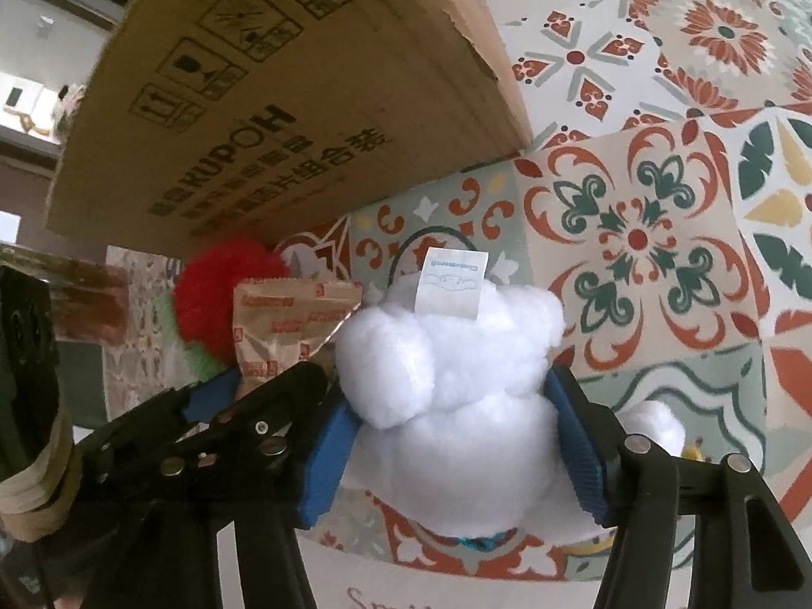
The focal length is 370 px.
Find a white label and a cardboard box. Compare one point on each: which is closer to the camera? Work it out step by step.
White label: at (452, 276), depth ≈ 10.5 cm
Cardboard box: at (309, 60), depth ≈ 8.2 cm
Compare the depths: 8.2 < 10.5
Closer to the camera: cardboard box
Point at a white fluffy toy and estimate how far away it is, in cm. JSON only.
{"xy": [455, 444], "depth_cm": 9.1}
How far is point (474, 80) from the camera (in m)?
0.10
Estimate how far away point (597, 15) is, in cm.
15.4
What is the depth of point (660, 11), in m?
0.14
